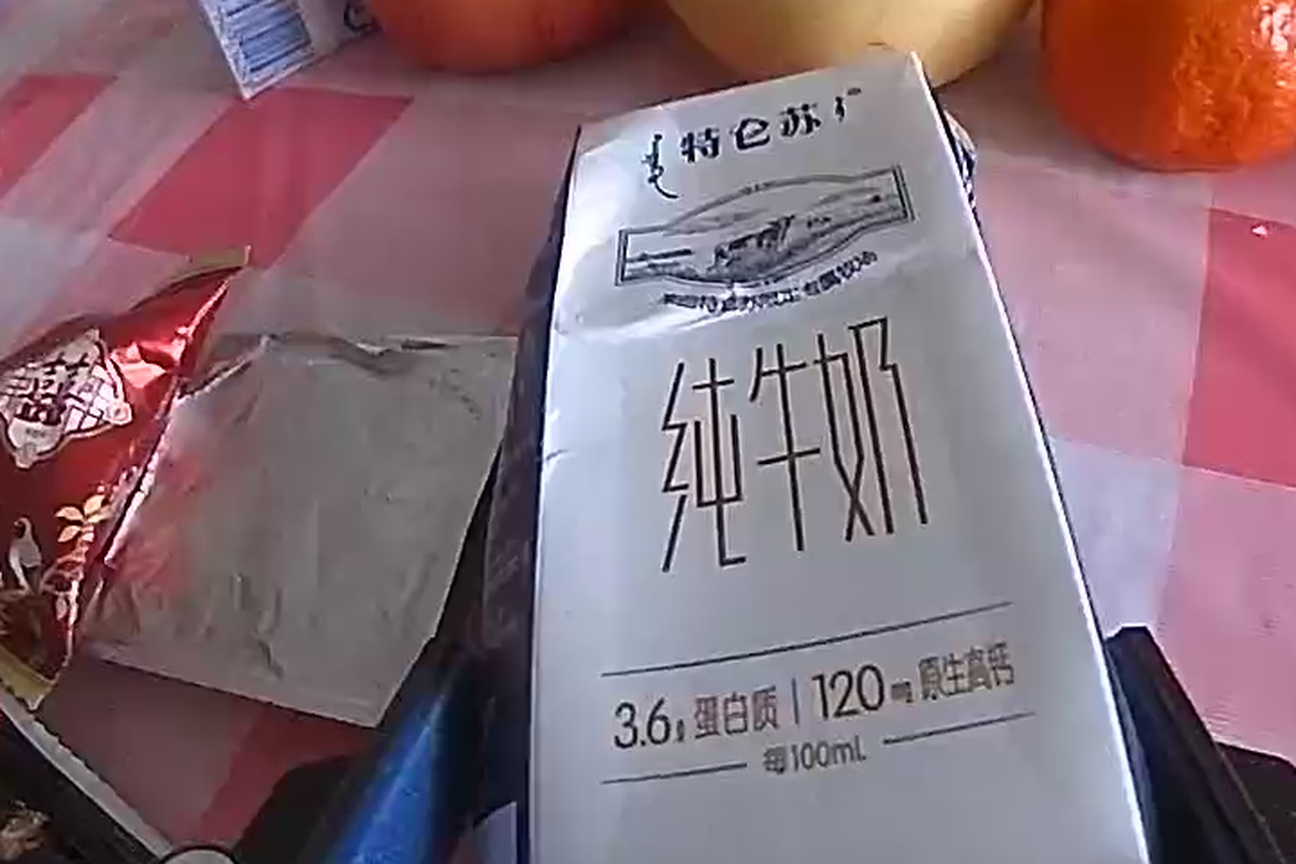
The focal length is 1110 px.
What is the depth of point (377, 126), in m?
0.222
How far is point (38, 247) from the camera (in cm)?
21.2
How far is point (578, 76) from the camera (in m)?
0.225
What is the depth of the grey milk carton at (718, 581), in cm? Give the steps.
True span: about 5.9 cm
Opposite edges: (491, 637), (1061, 497)
Span in pixels = sqrt((1061 - 491)^2 + (637 - 497)^2) = 587 px
Distance = focal length * true span / span in pixels = 1110 * 5.9 / 587 = 11.2 cm
